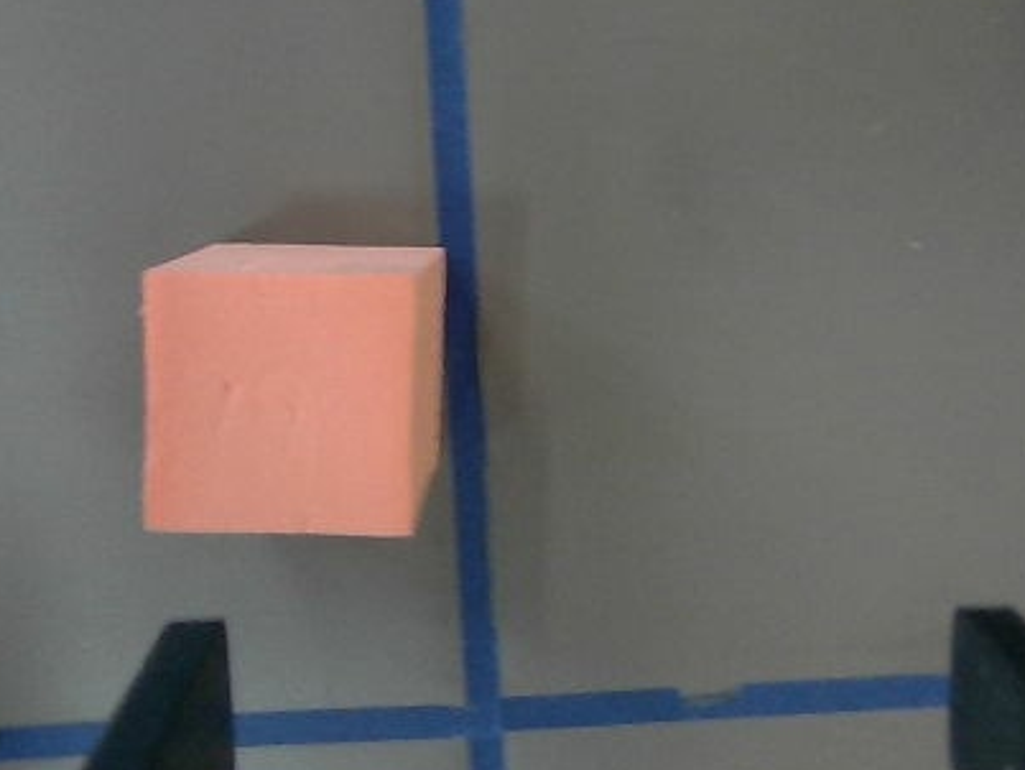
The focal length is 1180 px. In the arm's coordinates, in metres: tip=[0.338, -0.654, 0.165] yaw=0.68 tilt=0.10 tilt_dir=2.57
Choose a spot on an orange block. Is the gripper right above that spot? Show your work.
Orange block: pixel (294, 358)
Spot straight below the gripper: (564, 421)
Error right in the image: about -0.060 m
Error up in the image: about 0.027 m
Image right, in the arm's axes = (cos(yaw), sin(yaw)) = (cos(0.68), sin(0.68)) = (0.778, 0.629)
Image up, in the arm's axes = (-sin(yaw), cos(yaw)) = (-0.629, 0.778)
Move = error right * image right + error up * image up = -0.060 * (0.778, 0.629) + 0.027 * (-0.629, 0.778) = (-0.064, -0.017) m
Goal = tip + move = (0.338, -0.654) + (-0.064, -0.017) = (0.274, -0.671) m
Length of the move = sqrt((-0.064)^2 + (-0.017)^2) = 0.066 m
Lined up (within 0.02 m)? 0.066 >= 0.02, so no
